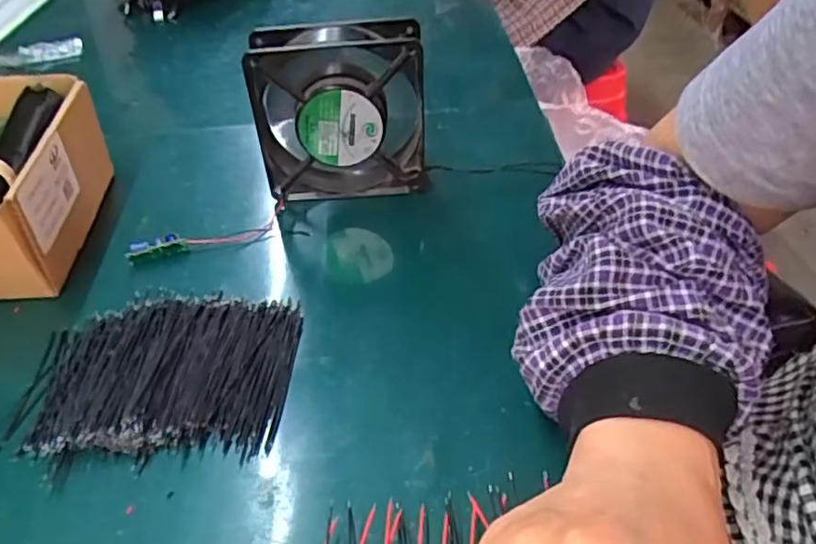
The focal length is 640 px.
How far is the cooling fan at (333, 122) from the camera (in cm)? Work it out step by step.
Edge pixels: (333, 22), (333, 199)
Physical span ≈ 13.1 cm
Span in pixels = 199 − 22 = 177 px
Depth = focal length × physical span ÷ span in pixels = 640 × 13.1 ÷ 177 = 47.4 cm
